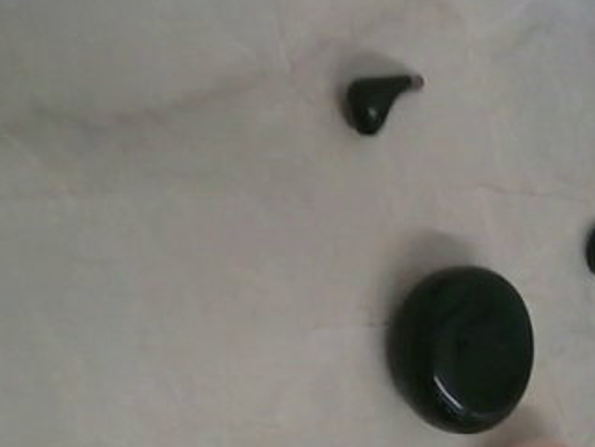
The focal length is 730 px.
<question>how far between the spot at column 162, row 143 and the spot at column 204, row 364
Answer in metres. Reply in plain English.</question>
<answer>distance from the spot at column 162, row 143 to the spot at column 204, row 364 is roughly 0.054 metres</answer>
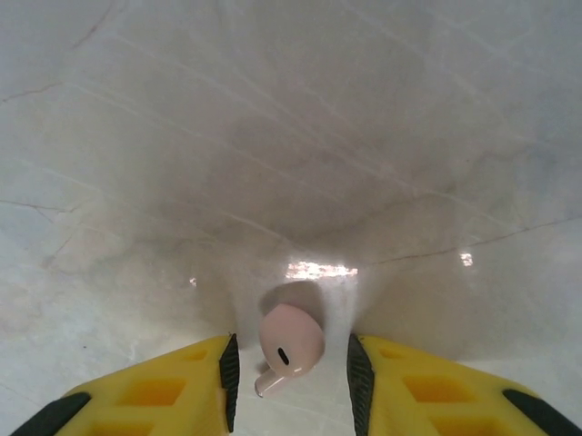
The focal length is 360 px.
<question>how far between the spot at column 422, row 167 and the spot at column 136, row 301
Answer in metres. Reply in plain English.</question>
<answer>distance from the spot at column 422, row 167 to the spot at column 136, row 301 is roughly 0.077 metres</answer>
